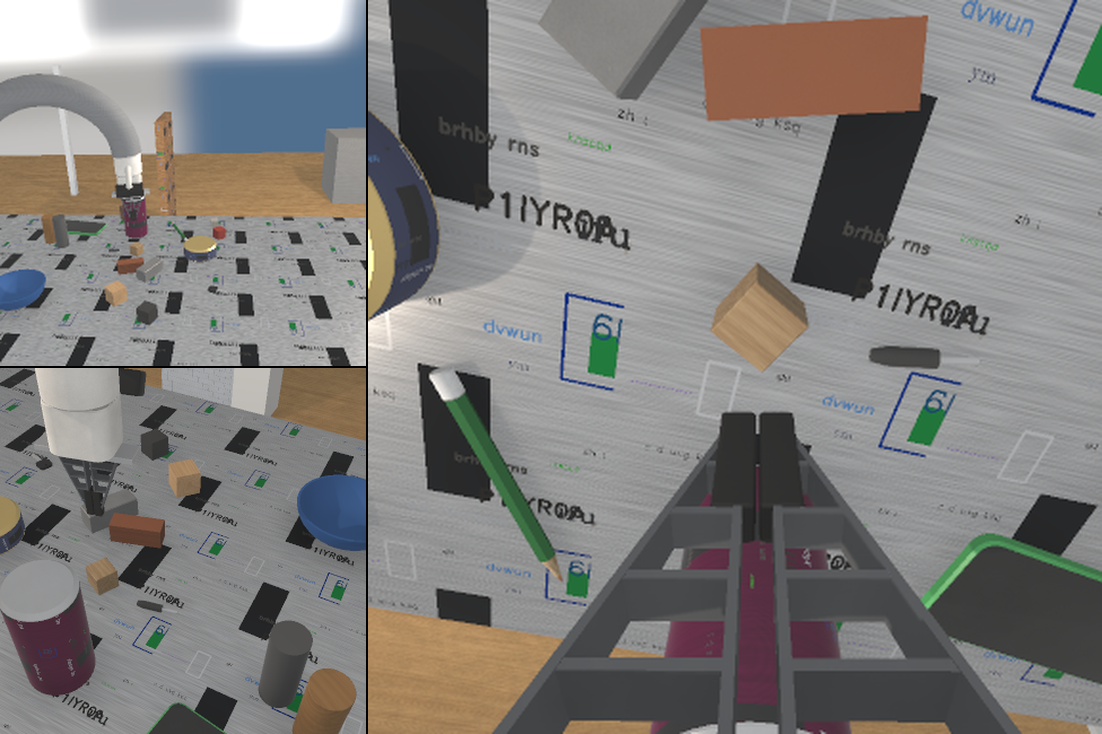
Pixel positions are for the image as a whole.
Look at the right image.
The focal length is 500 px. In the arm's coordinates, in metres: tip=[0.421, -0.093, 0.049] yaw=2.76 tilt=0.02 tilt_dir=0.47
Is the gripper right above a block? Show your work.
Block: pixel (760, 318)
Where the gripper would land: (760, 310)
Error right in the image ≈ 0.000 m
Error up in the image ≈ -0.003 m
Image right, in the arm's axes = (cos(yaw), sin(yaw)) = (cos(2.76), sin(2.76)) = (-0.928, 0.372)
Image up, in the arm's axes = (-sin(yaw), cos(yaw)) = (-0.372, -0.928)
Move = error right × image right + error up × image up = 0.000 × (-0.928, 0.372) + (-0.003) × (-0.372, -0.928) = (0.001, 0.003) m
Goal = tip + move = (0.421, -0.093) + (0.001, 0.003) = (0.422, -0.090) m
Distance to move = √(0.001² + 0.003²) = 0.003 m
Lined up (within 0.02 m)? 0.003 < 0.02, so yes
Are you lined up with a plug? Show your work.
Plug: pixel (917, 358)
Where the gripper would land: (760, 310)
Error right in the image ≈ 0.065 m
Error up in the image ≈ -0.027 m
Image right, in the arm's axes = (cos(yaw), sin(yaw)) = (cos(2.76), sin(2.76)) = (-0.928, 0.372)
Image up, in the arm's axes = (-sin(yaw), cos(yaw)) = (-0.372, -0.928)
Move = error right × image right + error up × image up = 0.065 × (-0.928, 0.372) + (-0.027) × (-0.372, -0.928) = (-0.050, 0.049) m
Goal = tip + move = (0.421, -0.093) + (-0.050, 0.049) = (0.371, -0.044) m
Distance to move = √((-0.050)² + 0.049²) = 0.070 m
Lined up (within 0.02 m)? 0.070 ≥ 0.02, so no
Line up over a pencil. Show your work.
Pencil: pixel (495, 465)
Where the gripper would land: (760, 310)
Error right in the image ≈ -0.126 m
Error up in the image ≈ -0.085 m
Image right, in the arm's axes = (cos(yaw), sin(yaw)) = (cos(2.76), sin(2.76)) = (-0.928, 0.372)
Image up, in the arm's axes = (-sin(yaw), cos(yaw)) = (-0.372, -0.928)
Move = error right × image right + error up × image up = -0.126 × (-0.928, 0.372) + (-0.085) × (-0.372, -0.928) = (0.149, 0.032) m
Goal = tip + move = (0.421, -0.093) + (0.149, 0.032) = (0.570, -0.061) m
Distance to move = √(0.149² + 0.032²) = 0.152 m
Lined up already (within 0.02 m)? 0.152 ≥ 0.02, so no
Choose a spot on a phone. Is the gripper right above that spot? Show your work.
Phone: pixel (1060, 614)
Where the gripper would land: (760, 310)
Error right in the image ≈ 0.168 m
Error up in the image ≈ -0.186 m
Image right, in the arm's axes = (cos(yaw), sin(yaw)) = (cos(2.76), sin(2.76)) = (-0.928, 0.372)
Image up, in the arm's axes = (-sin(yaw), cos(yaw)) = (-0.372, -0.928)
Move = error right × image right + error up × image up = 0.168 × (-0.928, 0.372) + (-0.186) × (-0.372, -0.928) = (-0.087, 0.235) m
Goal = tip + move = (0.421, -0.093) + (-0.087, 0.235) = (0.334, 0.142) m
Distance to move = √((-0.087)² + 0.235²) = 0.251 m
Lined up (within 0.02 m)? 0.251 ≥ 0.02, so no
